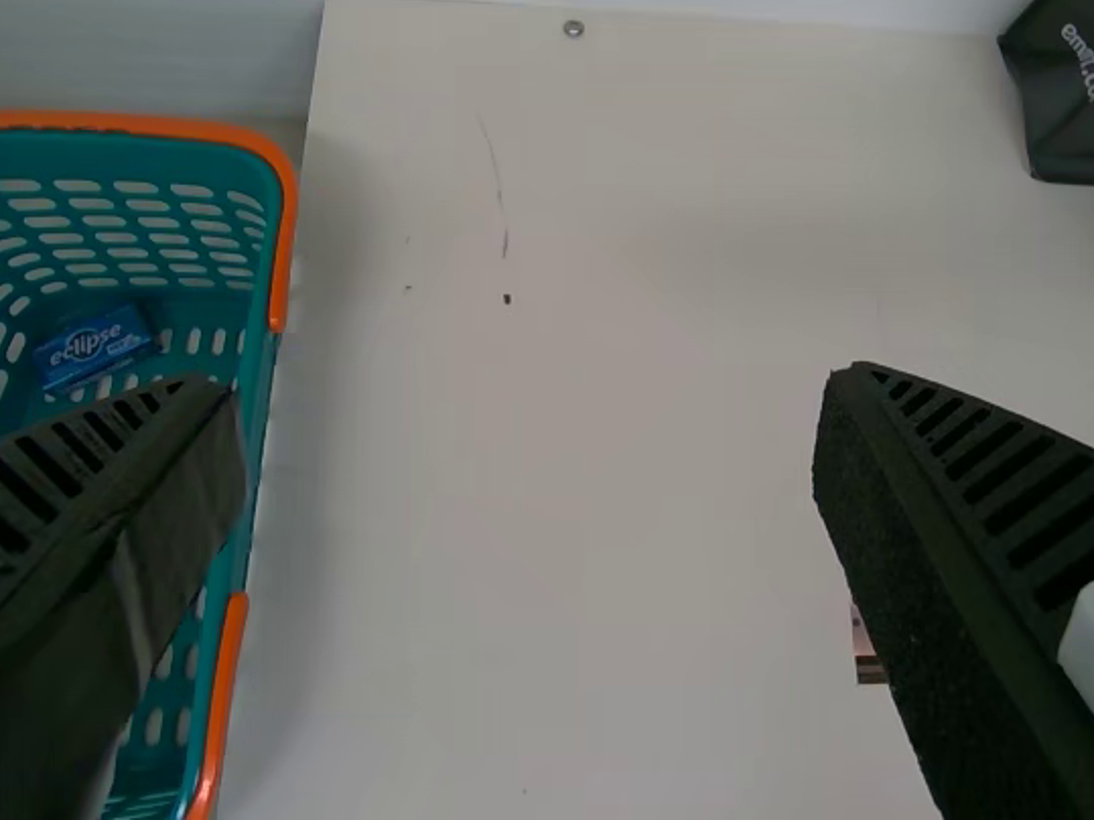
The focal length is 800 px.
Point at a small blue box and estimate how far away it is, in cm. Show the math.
Pixel: (100, 344)
Opposite edges: (38, 370), (145, 323)
Apparent size = √((145 - 38)² + (370 - 323)²) = 117 px
Real size ≈ 7.7 cm
Distance from the camera = focal length × real size / apparent size = 800 × 7.7 / 117 = 52.6 cm
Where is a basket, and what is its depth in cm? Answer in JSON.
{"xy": [67, 212], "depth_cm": 49.2}
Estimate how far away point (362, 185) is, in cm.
48.9
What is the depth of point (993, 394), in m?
0.49
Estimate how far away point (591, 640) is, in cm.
40.3
